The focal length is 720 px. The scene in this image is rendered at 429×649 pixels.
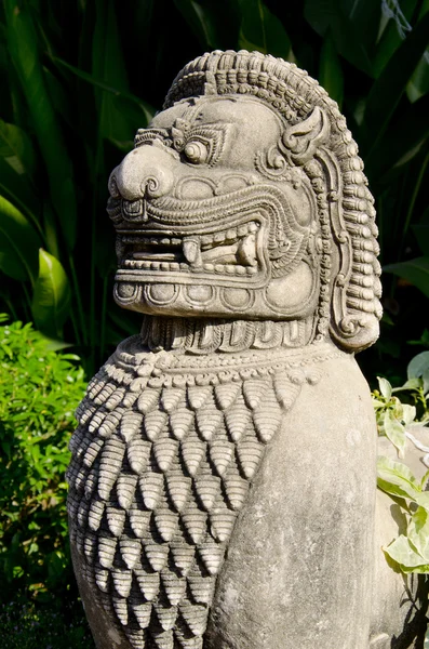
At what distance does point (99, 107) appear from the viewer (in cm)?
361

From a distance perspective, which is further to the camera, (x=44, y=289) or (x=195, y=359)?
(x=44, y=289)

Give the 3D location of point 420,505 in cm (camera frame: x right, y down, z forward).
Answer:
(44, 39, 153)

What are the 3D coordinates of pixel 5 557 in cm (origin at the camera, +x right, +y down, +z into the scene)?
(-72, 81, 250)

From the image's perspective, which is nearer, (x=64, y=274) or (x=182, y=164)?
(x=182, y=164)

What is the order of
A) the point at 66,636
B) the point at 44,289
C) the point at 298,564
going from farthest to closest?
the point at 44,289, the point at 66,636, the point at 298,564

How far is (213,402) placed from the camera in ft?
4.45

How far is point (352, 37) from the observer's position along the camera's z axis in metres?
3.26

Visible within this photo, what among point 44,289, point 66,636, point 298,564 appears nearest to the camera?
point 298,564

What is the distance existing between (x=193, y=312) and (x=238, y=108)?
16.3 inches

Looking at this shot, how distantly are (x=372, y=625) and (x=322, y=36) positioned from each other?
108 inches

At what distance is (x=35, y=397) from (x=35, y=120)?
1.54 metres

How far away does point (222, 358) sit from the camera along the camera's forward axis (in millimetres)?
1410

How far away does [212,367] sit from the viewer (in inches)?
55.0

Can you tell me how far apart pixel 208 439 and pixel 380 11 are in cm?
291

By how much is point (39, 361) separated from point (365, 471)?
1.82 meters

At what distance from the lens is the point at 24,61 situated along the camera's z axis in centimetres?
338

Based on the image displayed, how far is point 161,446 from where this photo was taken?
1338mm

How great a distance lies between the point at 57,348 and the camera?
11.6 feet

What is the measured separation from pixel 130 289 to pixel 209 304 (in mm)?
164

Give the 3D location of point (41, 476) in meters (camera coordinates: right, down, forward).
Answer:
(-0.62, 0.54, 2.57)

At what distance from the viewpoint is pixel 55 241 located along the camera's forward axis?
3.82 meters
